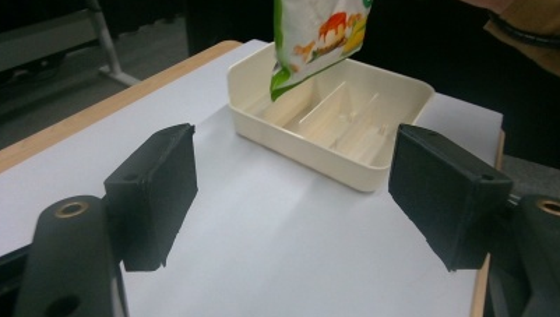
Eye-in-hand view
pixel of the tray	(307, 140)
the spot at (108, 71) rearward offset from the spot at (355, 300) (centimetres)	144.6
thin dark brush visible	false
